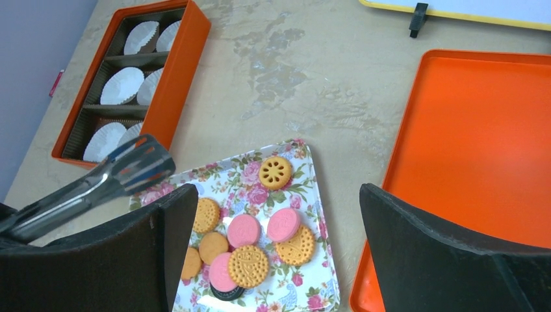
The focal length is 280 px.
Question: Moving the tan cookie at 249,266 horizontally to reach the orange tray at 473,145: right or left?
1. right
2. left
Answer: 1

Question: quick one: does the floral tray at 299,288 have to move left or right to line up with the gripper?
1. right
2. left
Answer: 2

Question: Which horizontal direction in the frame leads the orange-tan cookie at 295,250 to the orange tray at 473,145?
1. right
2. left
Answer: 1

